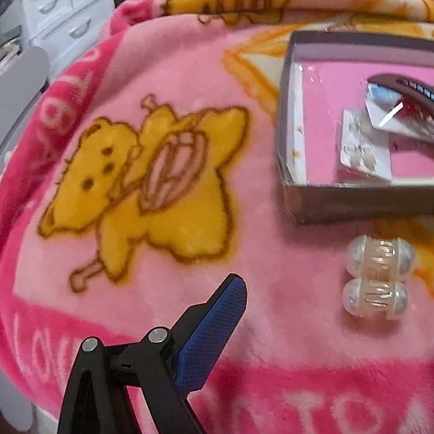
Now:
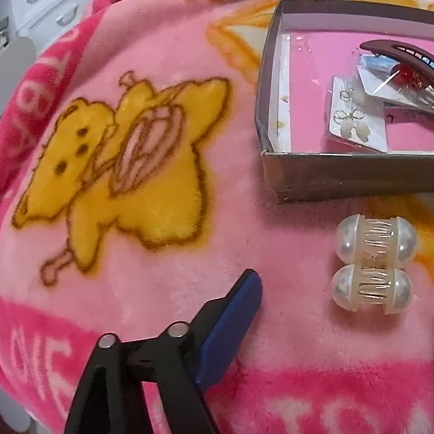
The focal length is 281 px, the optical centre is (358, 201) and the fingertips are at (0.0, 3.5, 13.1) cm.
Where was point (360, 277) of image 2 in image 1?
[366, 288]
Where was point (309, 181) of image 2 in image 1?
[324, 207]
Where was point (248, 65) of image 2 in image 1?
[264, 95]
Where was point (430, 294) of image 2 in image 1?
[427, 304]
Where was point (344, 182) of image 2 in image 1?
[354, 208]
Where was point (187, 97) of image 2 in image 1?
[209, 124]
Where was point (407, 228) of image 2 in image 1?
[406, 247]
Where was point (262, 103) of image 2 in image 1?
[281, 137]
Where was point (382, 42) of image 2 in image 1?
[387, 76]
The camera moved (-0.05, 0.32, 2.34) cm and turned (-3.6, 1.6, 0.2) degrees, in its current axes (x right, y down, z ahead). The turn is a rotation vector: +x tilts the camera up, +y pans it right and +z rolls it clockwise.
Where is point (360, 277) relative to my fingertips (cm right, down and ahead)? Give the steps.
Match in image 1: (366, 288)
Lens distortion: small
Without the rotation = (366, 288) rotated by (3.6, -1.6, -0.2) degrees = (358, 269)
Disparity in y = 269 - 277 = -8 px, too small to triangulate
Depth by eye ≈ 11.0 cm
Right of the camera = (x - centre x) * depth / focal length = (360 - 358) * 11.0 / 281 = 0.1 cm
Down from the camera = (y - centre y) * depth / focal length = (277 - 201) * 11.0 / 281 = 3.0 cm
From the fingertips = (right, down, depth) - fingertips = (0.1, 3.0, 11.0) - (0.0, 3.5, 13.1) = (0.1, -0.5, -2.1) cm
Between the fingers? yes
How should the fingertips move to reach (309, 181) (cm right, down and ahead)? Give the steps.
Match in image 1: (324, 207)
Lens distortion: small
Without the rotation = (324, 207) rotated by (3.6, -1.6, -0.2) degrees = (316, 189)
Disparity in y = 189 - 181 = 8 px, too small to triangulate
Depth by eye ≈ 13.7 cm
Right of the camera = (x - centre x) * depth / focal length = (309 - 358) * 13.7 / 281 = -2.4 cm
Down from the camera = (y - centre y) * depth / focal length = (181 - 201) * 13.7 / 281 = -1.0 cm
From the fingertips = (right, down, depth) - fingertips = (-2.4, -1.0, 13.7) - (0.0, 3.5, 13.1) = (-2.4, -4.5, 0.6) cm
Between the fingers? no
